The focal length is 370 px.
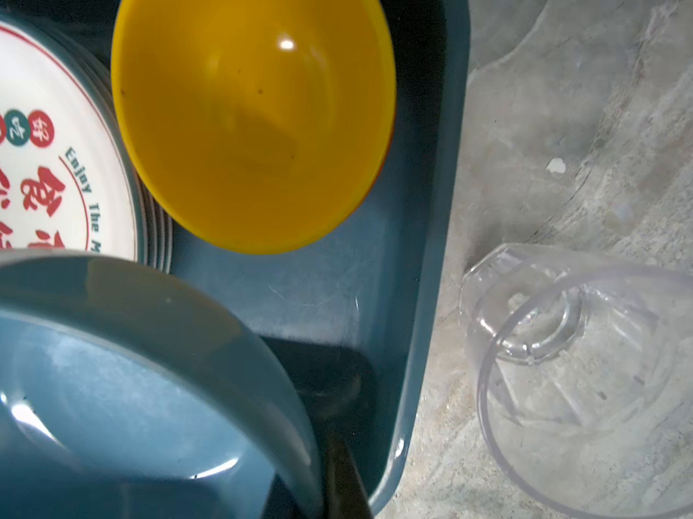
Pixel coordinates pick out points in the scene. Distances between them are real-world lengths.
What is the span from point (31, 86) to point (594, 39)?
0.282m

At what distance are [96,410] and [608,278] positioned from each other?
23.6cm

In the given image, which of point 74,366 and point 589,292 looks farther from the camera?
point 589,292

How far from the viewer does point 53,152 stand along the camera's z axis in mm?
188

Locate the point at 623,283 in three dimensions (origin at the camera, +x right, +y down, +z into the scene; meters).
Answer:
(0.142, 0.011, 0.207)

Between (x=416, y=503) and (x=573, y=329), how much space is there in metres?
0.139

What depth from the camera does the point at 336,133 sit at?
164 mm

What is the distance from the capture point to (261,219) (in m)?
0.157

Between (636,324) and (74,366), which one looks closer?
(74,366)

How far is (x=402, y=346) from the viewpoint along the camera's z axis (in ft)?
0.523

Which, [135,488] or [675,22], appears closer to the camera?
[135,488]

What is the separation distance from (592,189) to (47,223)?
0.295m

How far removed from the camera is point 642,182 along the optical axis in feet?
0.642

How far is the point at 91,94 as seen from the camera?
0.528 feet

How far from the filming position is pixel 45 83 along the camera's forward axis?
0.172 meters

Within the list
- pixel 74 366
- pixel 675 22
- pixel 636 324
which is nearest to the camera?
pixel 74 366

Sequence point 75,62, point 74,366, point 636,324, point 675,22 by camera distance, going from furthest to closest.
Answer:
point 636,324, point 675,22, point 75,62, point 74,366

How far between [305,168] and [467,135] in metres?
0.088

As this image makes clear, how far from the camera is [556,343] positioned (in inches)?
8.53

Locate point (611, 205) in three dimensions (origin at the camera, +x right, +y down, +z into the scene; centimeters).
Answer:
(13.2, -2.6, 19.9)

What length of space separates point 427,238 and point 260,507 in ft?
0.315

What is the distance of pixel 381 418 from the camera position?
18.1 cm

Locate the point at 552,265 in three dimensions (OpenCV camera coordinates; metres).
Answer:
(0.108, 0.002, 0.208)
